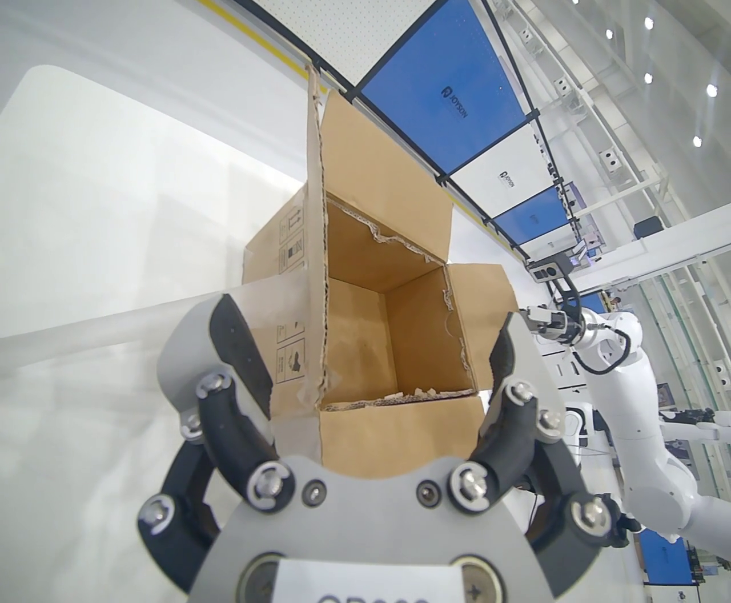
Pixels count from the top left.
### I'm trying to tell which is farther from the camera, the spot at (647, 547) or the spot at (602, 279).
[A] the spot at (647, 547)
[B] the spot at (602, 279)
[B] the spot at (602, 279)

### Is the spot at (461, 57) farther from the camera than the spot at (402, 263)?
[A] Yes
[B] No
[A] Yes

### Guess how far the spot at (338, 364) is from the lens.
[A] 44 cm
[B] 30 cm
[A] 44 cm

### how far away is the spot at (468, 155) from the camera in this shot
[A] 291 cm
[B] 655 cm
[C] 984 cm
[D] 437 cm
[A] 291 cm

